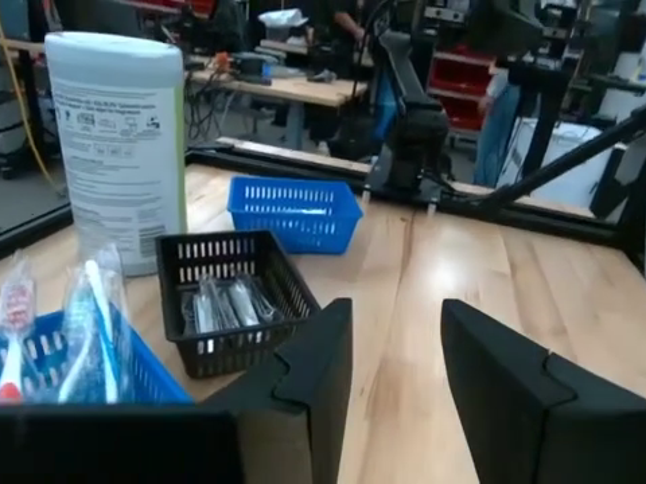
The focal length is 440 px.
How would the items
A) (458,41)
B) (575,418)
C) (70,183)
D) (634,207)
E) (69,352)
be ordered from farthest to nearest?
(634,207) > (458,41) > (70,183) > (69,352) > (575,418)

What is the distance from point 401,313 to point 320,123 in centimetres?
211.8

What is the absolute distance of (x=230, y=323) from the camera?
385 millimetres

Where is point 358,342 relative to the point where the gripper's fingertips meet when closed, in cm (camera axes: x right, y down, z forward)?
(1.3, 7.1, 28.4)

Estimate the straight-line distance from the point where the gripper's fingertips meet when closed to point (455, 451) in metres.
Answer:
0.240

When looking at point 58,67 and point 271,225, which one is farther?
point 271,225

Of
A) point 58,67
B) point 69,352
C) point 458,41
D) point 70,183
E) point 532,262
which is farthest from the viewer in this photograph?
point 532,262

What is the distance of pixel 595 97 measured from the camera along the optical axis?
3.094 m

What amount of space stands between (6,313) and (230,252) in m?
0.200

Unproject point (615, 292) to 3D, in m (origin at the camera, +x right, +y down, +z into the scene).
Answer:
(0.372, 0.064, 0.521)

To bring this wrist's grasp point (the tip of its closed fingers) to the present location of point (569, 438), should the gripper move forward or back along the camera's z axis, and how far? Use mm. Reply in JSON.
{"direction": "back", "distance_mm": 59}

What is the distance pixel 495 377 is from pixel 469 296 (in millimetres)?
431

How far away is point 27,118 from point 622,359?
304.7cm

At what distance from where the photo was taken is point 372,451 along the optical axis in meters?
0.293

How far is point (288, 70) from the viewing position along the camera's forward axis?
237.0 centimetres

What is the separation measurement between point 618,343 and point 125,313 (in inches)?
18.09

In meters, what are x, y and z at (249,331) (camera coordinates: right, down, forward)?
(-0.052, 0.064, 0.317)

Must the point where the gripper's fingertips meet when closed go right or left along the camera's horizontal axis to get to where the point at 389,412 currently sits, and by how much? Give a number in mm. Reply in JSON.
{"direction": "right", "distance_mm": 31}

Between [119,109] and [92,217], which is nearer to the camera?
[119,109]

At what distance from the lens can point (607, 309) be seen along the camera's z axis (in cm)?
48.3

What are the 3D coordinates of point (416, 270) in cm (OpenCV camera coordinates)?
(11.4, 3.5, 51.9)

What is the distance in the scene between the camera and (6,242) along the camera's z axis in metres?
0.460

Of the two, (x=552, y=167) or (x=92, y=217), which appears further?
(x=552, y=167)

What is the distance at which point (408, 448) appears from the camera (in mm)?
297

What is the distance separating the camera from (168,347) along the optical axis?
0.366 m

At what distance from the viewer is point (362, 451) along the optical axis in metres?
0.292

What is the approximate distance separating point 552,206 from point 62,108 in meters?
0.719
